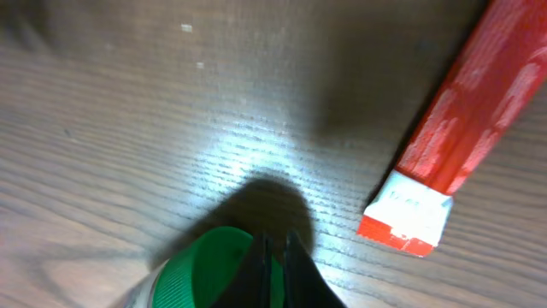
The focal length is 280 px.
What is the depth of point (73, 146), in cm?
15.9
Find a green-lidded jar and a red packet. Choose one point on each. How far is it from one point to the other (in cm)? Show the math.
Green-lidded jar: pixel (186, 285), depth ~ 10.1 cm
Red packet: pixel (497, 75), depth ~ 10.0 cm
Difference across the image ~ 13.7 cm
Depth difference = 10.1 - 10.0 = 0.1 cm
Straight-line distance = sqrt(difference across the image**2 + depth difference**2) = sqrt(13.7**2 + 0.1**2) = 13.7 cm
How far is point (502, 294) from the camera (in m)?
0.131
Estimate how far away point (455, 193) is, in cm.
12.4
